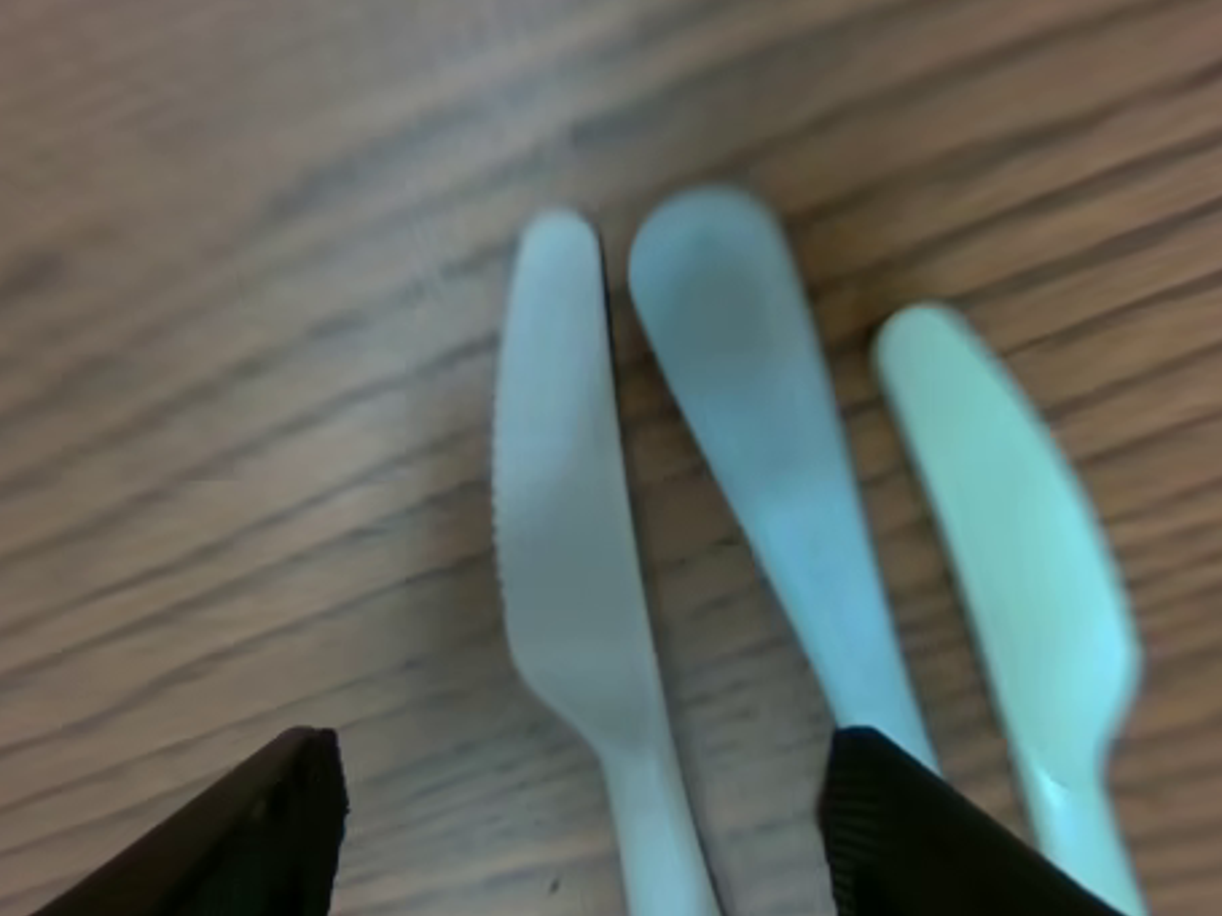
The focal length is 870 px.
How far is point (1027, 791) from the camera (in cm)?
14.6
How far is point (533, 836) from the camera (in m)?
0.15
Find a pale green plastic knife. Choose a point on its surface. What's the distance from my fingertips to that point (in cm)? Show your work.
Where the fingertips would meet: pixel (567, 765), depth ~ 9.5 cm
Pale green plastic knife: pixel (1021, 533), depth ~ 13.3 cm
Ahead = object depth - fingertip depth = 13.3 - 9.5 = 3.8 cm
Right of the fingertips ~ 6.9 cm
Down from the fingertips ~ -2.1 cm
Straight-line distance = sqrt(ahead**2 + right**2 + down**2) = sqrt(3.8**2 + 6.9**2 + (-2.1)**2) = 8.2 cm
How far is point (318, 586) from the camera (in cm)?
14.0
